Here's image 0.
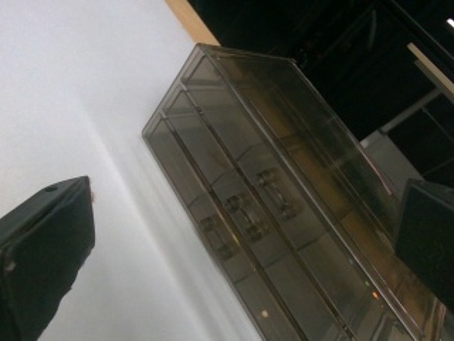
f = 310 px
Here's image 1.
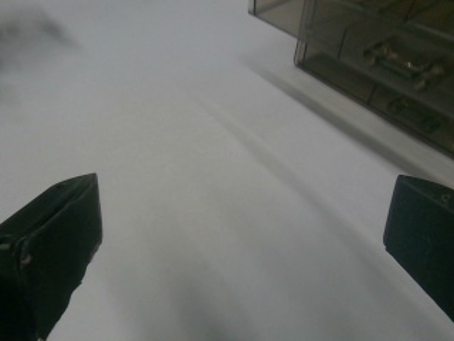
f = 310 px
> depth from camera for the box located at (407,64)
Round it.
6 inches from the camera.
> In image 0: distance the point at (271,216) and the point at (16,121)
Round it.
Looks like 8 inches.
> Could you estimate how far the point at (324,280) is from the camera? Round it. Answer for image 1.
Maybe 7 inches.
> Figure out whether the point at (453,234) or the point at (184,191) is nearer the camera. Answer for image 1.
Should be the point at (453,234).
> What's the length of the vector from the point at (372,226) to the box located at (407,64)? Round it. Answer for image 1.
It's about 4 inches.
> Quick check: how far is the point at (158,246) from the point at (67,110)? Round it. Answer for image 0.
roughly 5 inches
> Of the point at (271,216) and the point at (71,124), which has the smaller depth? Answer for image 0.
The point at (271,216) is nearer the lens.
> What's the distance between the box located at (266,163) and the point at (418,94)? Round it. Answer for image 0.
About 63 inches, straight-line.
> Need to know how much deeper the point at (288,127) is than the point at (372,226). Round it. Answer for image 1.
The point at (288,127) is farther by 2 inches.
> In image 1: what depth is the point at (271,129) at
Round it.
10 inches from the camera.
